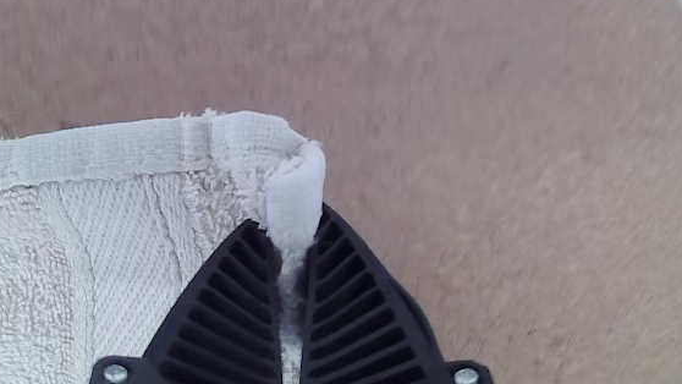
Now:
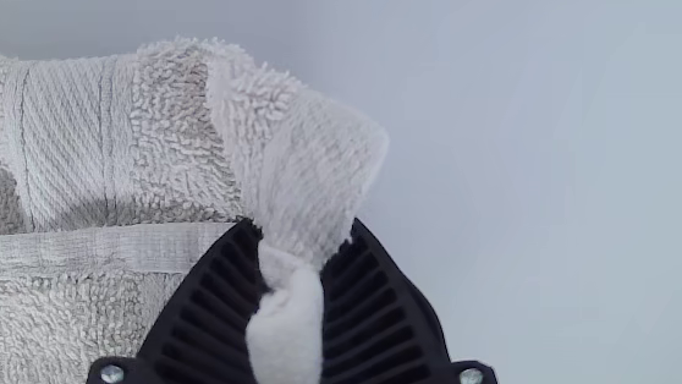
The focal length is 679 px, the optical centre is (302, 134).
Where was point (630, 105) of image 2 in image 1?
out of view
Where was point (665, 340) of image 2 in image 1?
out of view
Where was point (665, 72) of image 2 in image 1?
out of view
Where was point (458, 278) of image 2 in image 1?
out of view
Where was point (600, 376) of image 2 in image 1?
out of view
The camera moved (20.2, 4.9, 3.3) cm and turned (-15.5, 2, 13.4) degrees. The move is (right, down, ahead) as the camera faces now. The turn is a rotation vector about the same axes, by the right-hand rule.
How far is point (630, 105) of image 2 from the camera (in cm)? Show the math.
In image 1: out of view, so can't triangulate
Estimated depth: about 13.7 cm
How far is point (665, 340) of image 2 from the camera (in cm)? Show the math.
In image 1: out of view, so can't triangulate
Estimated depth: about 14.1 cm
